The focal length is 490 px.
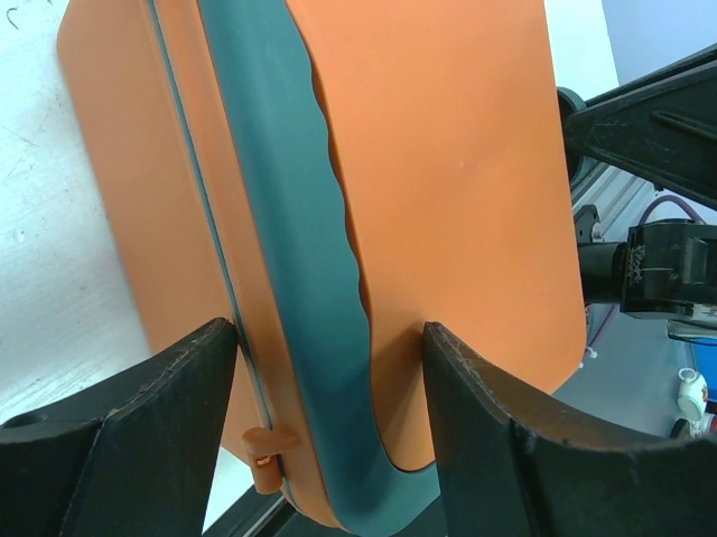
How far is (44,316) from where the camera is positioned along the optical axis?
0.213 metres

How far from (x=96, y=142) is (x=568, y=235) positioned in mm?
205

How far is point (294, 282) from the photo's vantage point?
0.118m

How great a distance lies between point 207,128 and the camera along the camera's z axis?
11.5 cm

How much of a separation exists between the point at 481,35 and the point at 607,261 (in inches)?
14.22

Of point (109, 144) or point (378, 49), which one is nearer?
point (378, 49)

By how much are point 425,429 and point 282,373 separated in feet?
0.168

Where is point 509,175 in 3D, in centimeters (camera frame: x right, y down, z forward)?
(5.4, -3.4, 17.7)

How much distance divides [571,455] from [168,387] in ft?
0.240

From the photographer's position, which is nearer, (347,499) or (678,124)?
(347,499)

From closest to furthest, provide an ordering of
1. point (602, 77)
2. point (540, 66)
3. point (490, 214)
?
point (490, 214), point (540, 66), point (602, 77)

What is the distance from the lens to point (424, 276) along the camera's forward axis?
0.147 m

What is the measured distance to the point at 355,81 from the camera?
0.420 ft

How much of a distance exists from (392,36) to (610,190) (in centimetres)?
55.6

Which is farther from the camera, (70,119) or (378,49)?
(70,119)

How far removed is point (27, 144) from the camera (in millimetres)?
208

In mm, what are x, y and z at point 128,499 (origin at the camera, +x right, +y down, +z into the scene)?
(-37, 37, 75)

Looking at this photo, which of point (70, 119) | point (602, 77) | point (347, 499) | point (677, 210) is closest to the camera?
point (347, 499)

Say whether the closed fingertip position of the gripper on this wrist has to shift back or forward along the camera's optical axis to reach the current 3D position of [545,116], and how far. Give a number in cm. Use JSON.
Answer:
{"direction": "forward", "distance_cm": 4.4}

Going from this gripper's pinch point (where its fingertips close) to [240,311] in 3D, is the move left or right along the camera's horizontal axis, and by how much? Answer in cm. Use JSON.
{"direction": "left", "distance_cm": 2.2}

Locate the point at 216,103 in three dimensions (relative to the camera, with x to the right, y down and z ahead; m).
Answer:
(-0.033, -0.038, 0.110)

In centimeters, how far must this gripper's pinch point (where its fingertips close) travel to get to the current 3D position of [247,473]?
17.7

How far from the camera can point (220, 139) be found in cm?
11.3

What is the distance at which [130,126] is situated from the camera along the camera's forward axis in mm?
162

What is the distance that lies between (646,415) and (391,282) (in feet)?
2.338

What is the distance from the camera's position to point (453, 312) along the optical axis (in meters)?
0.156

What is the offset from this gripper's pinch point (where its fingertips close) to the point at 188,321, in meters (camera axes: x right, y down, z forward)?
(-0.053, 0.001, 0.028)
